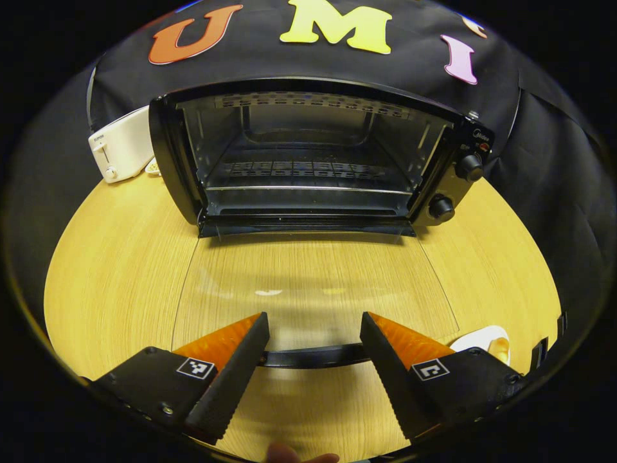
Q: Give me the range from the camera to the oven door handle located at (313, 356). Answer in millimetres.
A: 124
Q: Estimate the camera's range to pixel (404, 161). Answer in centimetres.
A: 20.8
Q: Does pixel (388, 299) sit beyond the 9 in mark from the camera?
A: no
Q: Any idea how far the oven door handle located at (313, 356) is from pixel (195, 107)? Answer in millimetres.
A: 236
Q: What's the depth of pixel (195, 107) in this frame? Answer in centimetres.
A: 11.6
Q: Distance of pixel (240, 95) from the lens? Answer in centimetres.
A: 11.2
